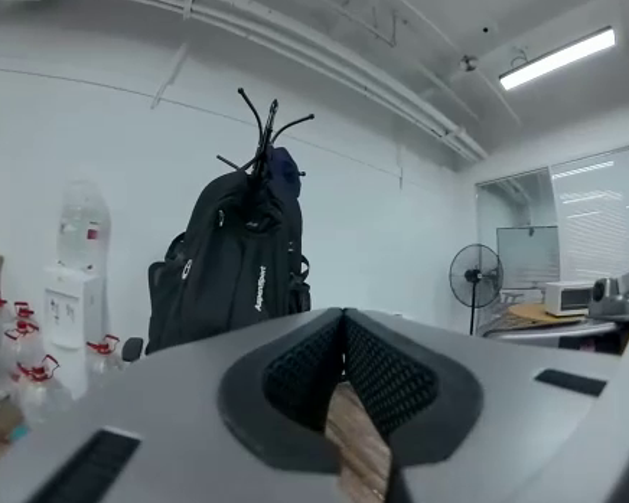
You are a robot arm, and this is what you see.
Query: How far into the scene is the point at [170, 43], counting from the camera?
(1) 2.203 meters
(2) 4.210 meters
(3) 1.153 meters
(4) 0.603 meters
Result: 3
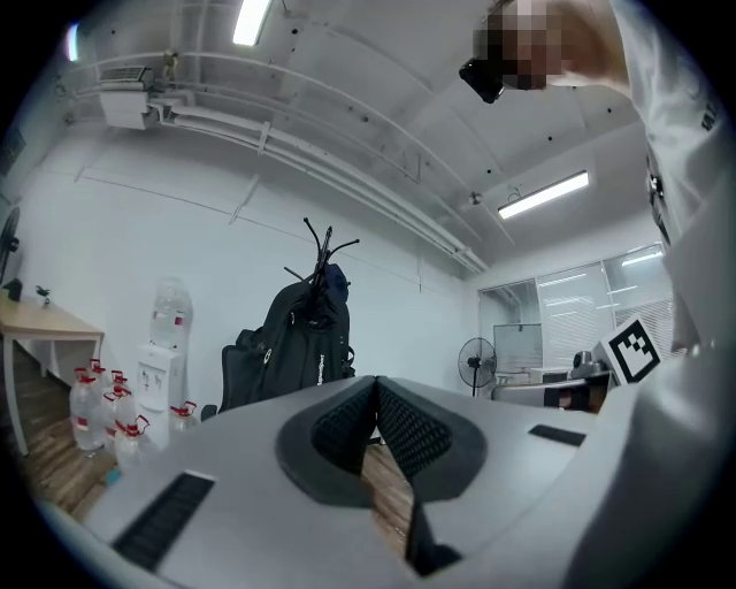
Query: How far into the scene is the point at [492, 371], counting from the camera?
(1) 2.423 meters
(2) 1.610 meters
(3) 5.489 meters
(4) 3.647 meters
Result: 1
